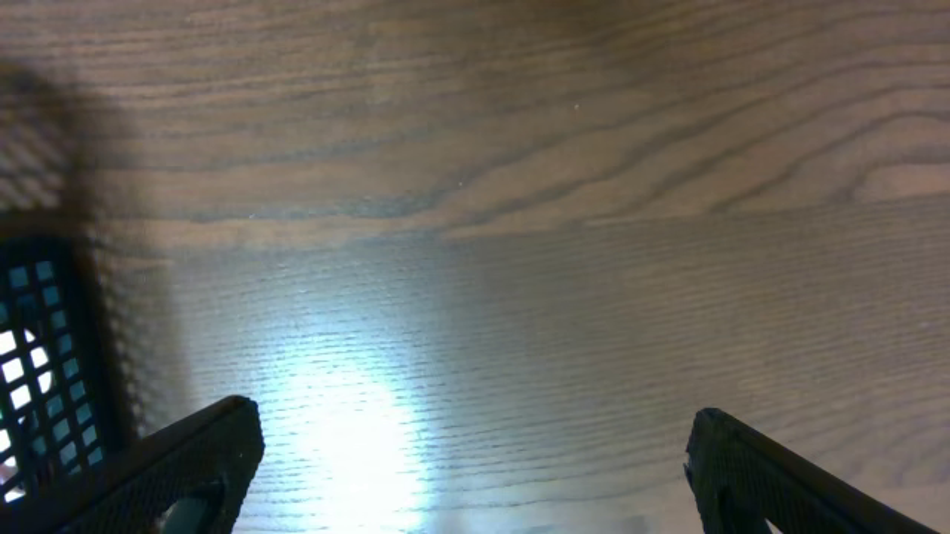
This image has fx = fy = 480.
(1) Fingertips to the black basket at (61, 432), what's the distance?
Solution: 23.2 cm
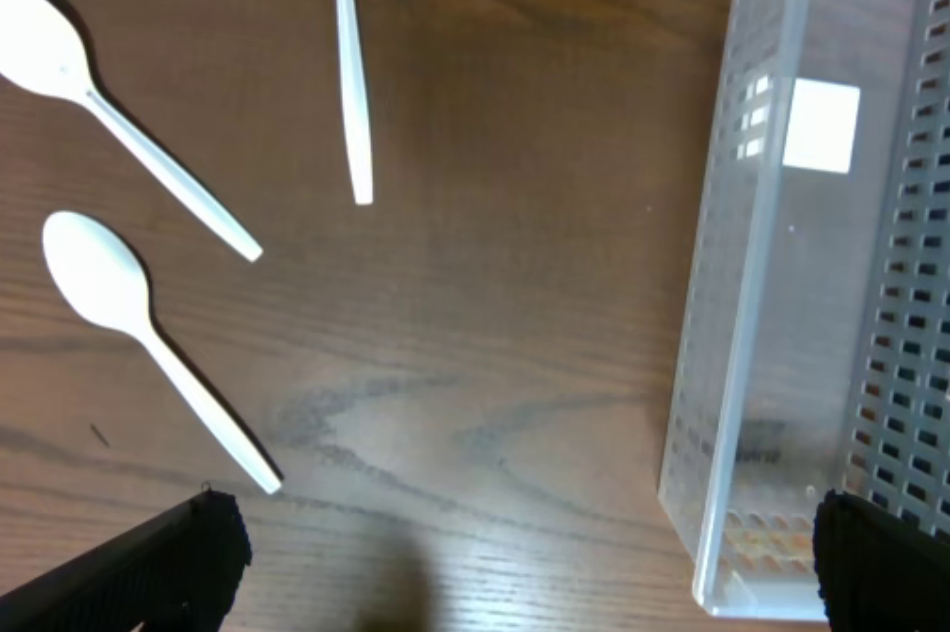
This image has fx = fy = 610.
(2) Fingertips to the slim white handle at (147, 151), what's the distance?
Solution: 28.1 cm
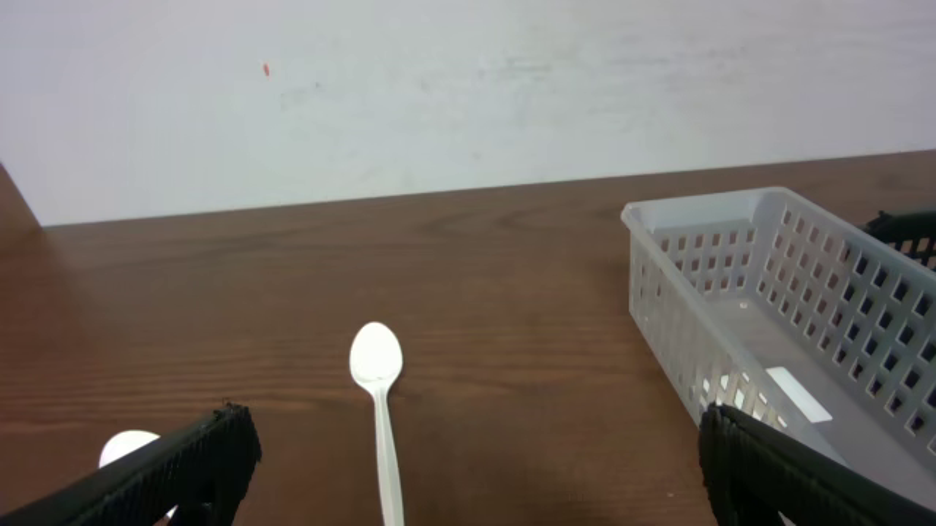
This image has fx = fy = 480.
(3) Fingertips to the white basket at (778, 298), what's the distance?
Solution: 34.3 cm
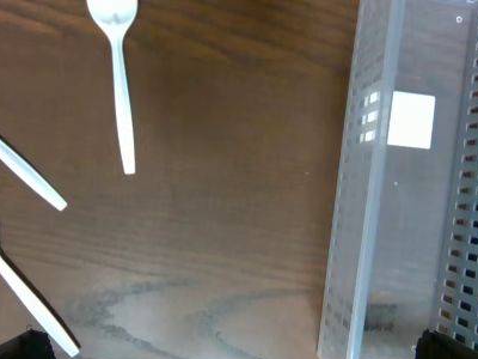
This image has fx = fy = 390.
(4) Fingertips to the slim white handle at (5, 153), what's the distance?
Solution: 27.7 cm
